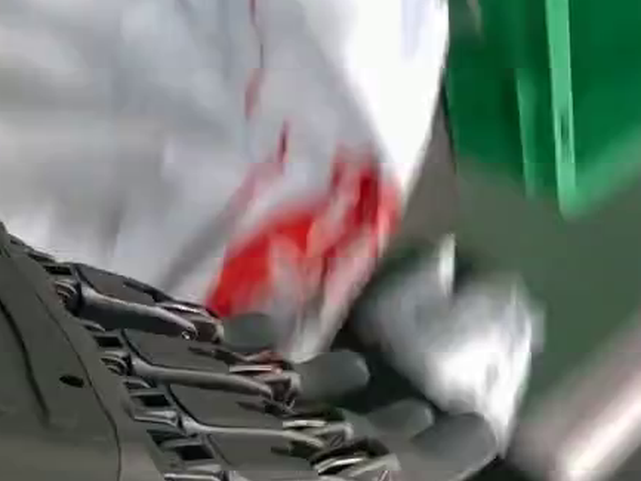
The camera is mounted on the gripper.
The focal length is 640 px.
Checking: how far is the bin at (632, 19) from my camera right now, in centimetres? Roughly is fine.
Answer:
about 50cm
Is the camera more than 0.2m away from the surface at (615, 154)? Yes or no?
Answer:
yes
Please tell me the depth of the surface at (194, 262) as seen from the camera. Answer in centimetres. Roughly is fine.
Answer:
about 36cm
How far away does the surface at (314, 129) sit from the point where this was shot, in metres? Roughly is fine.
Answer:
about 0.37m
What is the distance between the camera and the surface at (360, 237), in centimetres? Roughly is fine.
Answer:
about 43cm
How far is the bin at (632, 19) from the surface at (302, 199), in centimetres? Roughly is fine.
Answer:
about 32cm
